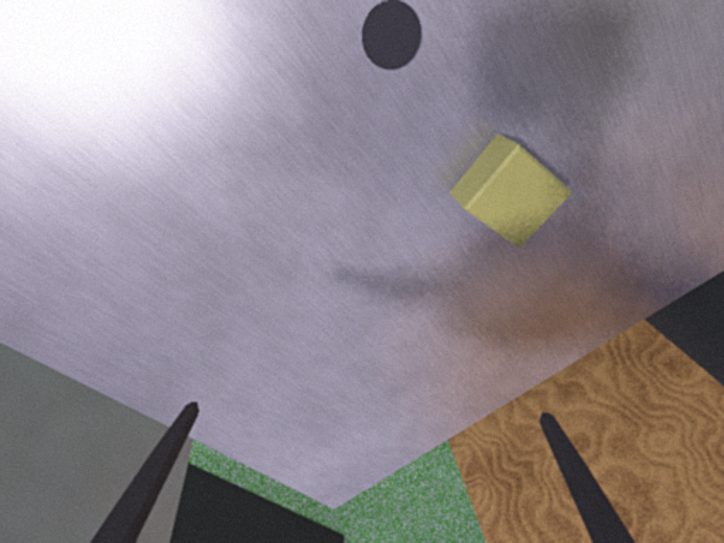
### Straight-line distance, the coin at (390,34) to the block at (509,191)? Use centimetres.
8.4 centimetres

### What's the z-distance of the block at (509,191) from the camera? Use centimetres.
It's about 18.5 centimetres away.

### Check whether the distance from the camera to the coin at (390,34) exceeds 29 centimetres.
No.

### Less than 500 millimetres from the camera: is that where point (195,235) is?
Yes.

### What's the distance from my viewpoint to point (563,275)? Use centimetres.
Around 24.6 centimetres.

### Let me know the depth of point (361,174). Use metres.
It's about 0.195 metres away.

